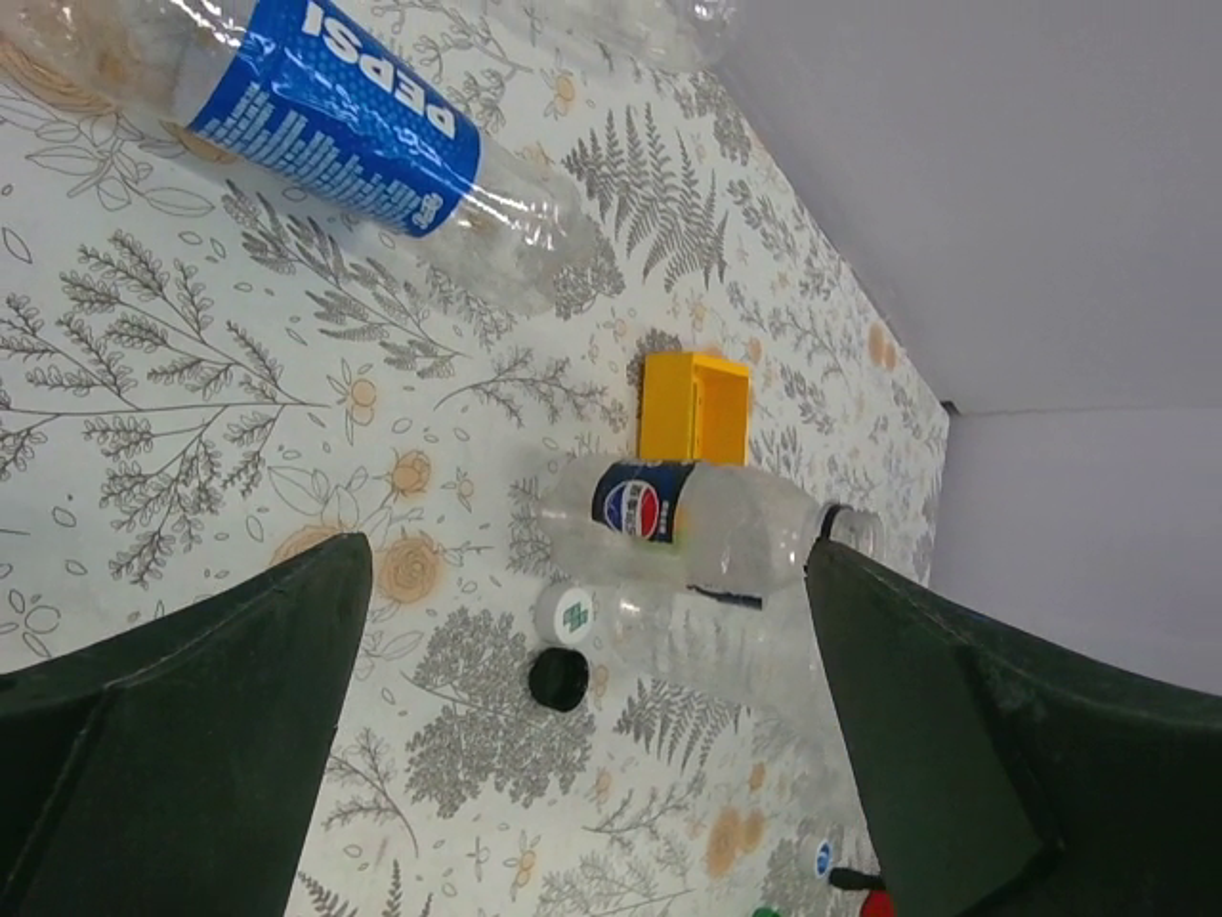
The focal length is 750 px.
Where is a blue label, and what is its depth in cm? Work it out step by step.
Location: (316, 104)
Edge pixels: (237, 52), (470, 184)
Apparent size = sqrt((470 - 237)**2 + (184 - 52)**2) = 268 px
True size ~ 7.5 cm
Distance = focal length * true size / apparent size = 750 * 7.5 / 268 = 21.0 cm
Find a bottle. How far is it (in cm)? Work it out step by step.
Location: (722, 530)
Edge pixels: (672, 589), (688, 462)
Apparent size = sqrt((688 - 672)**2 + (589 - 462)**2) = 128 px
True size ~ 5.3 cm
Distance = focal length * true size / apparent size = 750 * 5.3 / 128 = 31.1 cm
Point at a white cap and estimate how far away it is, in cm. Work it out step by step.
Location: (566, 606)
Edge pixels: (564, 583), (564, 644)
Apparent size = 644 - 583 = 61 px
True size ~ 2.9 cm
Distance = focal length * true size / apparent size = 750 * 2.9 / 61 = 35.7 cm
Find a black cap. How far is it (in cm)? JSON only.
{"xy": [558, 669], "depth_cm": 36.6}
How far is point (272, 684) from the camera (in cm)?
10.6
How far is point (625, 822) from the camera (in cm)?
42.2
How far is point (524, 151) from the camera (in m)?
0.350
